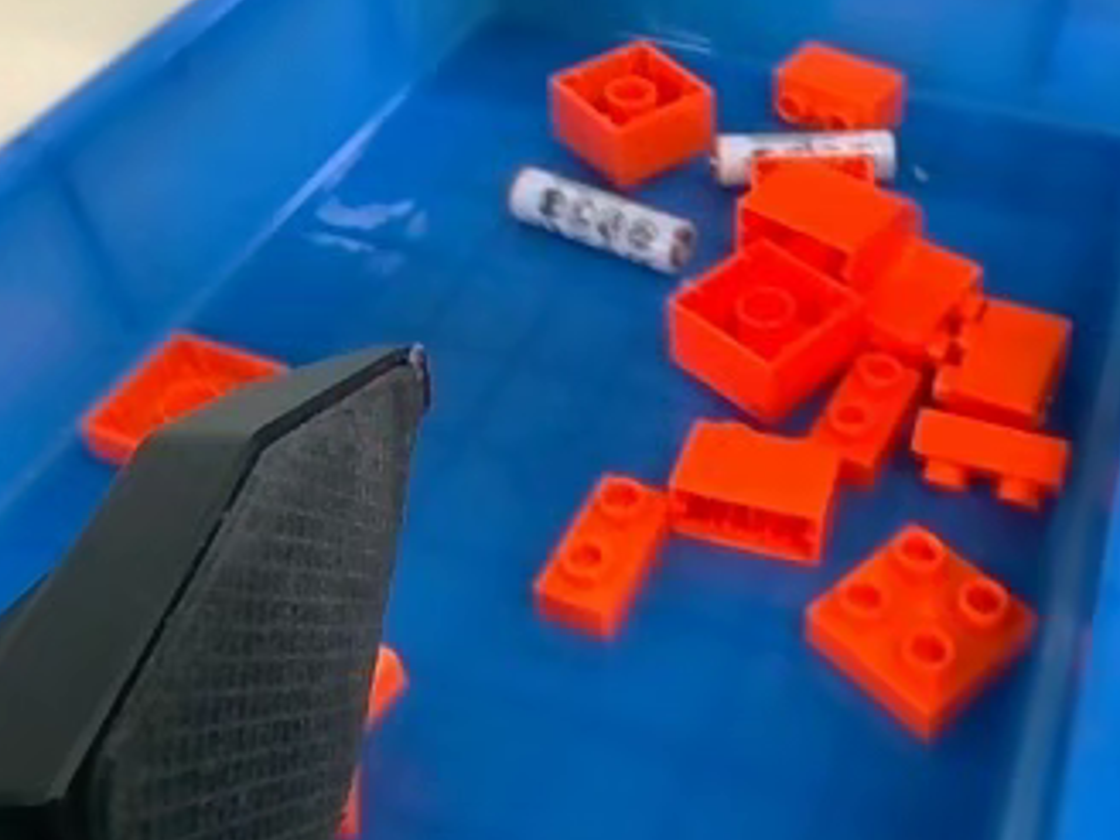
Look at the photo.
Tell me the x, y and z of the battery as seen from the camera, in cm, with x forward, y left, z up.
(32.8, 4.9, 2.4)

